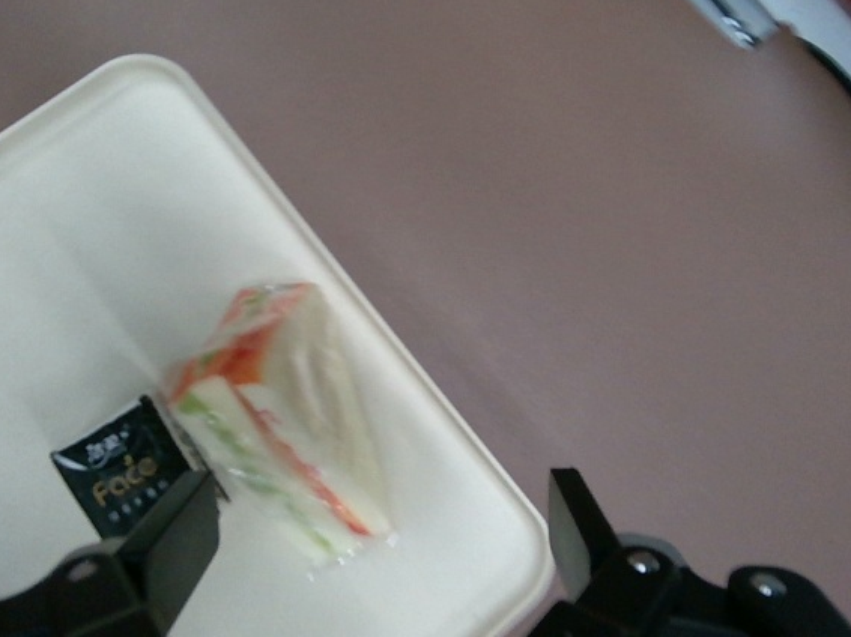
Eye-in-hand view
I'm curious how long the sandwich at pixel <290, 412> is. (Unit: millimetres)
146 millimetres
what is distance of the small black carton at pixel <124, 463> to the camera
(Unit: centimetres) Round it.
28 centimetres
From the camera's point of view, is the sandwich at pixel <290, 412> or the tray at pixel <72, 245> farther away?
the tray
